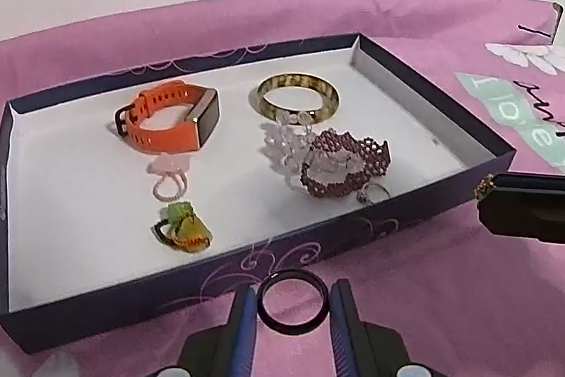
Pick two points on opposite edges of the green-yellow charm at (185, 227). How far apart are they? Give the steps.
Actual size ≈ 2.3 cm
Edges: (163, 243), (199, 218)
Apparent size = √((199 - 163)² + (243 - 218)²) = 44 px
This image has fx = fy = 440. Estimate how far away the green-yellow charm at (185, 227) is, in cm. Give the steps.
Depth = focal length · actual size / apparent size = 440 · 2.3 / 44 = 23.0 cm
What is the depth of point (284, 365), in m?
0.175
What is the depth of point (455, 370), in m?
0.175
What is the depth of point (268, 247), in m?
0.189
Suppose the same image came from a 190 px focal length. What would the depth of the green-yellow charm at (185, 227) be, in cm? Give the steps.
Depth = focal length · actual size / apparent size = 190 · 2.3 / 44 = 9.9 cm
